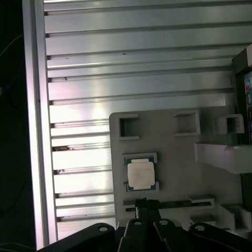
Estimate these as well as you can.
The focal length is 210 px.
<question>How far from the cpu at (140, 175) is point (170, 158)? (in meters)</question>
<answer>0.059</answer>
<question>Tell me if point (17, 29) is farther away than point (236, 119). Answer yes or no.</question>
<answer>yes</answer>
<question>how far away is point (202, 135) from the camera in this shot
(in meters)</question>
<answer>0.346</answer>
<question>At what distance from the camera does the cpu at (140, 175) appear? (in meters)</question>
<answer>0.330</answer>
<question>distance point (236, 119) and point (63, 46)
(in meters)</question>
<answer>0.311</answer>
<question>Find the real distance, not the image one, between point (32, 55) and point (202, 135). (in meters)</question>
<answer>0.322</answer>
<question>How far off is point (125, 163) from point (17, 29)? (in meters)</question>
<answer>1.213</answer>
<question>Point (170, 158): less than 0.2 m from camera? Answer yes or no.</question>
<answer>no</answer>
